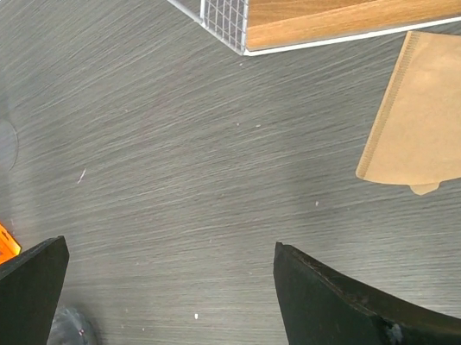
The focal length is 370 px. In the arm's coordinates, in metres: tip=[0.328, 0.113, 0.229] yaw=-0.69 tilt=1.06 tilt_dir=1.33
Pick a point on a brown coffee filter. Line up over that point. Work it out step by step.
Brown coffee filter: at (457, 124)
Spot straight below the gripper: (326, 233)
Error right in the image: about 0.092 m
Error up in the image: about 0.080 m
Image right, in the arm's axes = (cos(yaw), sin(yaw)) = (cos(-0.69), sin(-0.69)) = (0.771, -0.637)
Image up, in the arm's axes = (-sin(yaw), cos(yaw)) = (0.637, 0.771)
Move = error right * image right + error up * image up = 0.092 * (0.771, -0.637) + 0.080 * (0.637, 0.771) = (0.122, 0.003) m
Target = tip + move = (0.328, 0.113) + (0.122, 0.003) = (0.450, 0.116) m
Length of the move = sqrt(0.122^2 + 0.003^2) = 0.122 m
Lined up before moving (within 0.02 m)? 0.122 >= 0.02, so no
